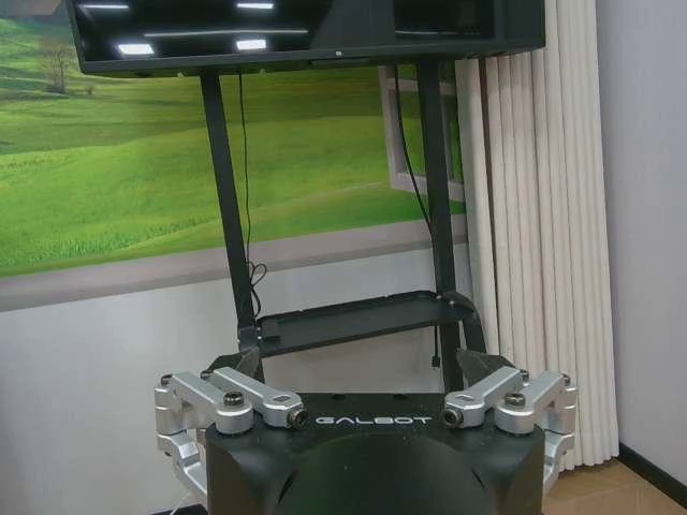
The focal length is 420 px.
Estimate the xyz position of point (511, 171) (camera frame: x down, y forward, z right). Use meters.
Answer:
(-0.225, 1.050, 0.437)

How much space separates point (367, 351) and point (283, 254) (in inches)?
14.41

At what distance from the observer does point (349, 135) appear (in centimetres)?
111.1

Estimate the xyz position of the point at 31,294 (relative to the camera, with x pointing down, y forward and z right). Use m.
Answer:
(0.084, 1.032, -0.755)

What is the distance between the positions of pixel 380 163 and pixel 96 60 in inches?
26.72

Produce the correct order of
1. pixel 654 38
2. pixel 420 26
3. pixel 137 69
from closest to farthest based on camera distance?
pixel 137 69 → pixel 420 26 → pixel 654 38

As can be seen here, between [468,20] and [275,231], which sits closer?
[468,20]

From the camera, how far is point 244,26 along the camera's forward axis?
796mm

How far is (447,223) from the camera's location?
1.05 metres

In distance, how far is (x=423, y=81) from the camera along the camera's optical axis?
1006mm

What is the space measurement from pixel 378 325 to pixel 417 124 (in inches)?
22.52

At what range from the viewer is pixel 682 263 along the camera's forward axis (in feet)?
3.18

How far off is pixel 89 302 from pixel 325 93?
31.60 inches

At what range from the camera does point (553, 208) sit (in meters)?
1.08

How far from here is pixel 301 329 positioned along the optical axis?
944 mm

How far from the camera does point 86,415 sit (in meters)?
1.09

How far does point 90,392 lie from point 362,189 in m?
0.89

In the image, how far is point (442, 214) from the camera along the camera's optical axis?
104.9 centimetres

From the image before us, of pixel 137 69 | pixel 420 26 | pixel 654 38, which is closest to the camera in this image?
pixel 137 69

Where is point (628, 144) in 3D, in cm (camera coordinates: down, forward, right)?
(-29.3, 104.6, 73.2)

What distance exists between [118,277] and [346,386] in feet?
2.22

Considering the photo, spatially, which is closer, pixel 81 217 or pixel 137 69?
pixel 137 69
